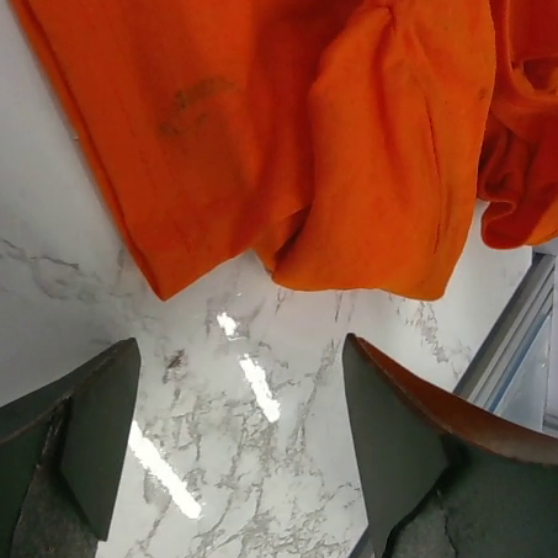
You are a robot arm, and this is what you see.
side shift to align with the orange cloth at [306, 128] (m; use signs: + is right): +0.022
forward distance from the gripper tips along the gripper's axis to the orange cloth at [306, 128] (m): 0.057
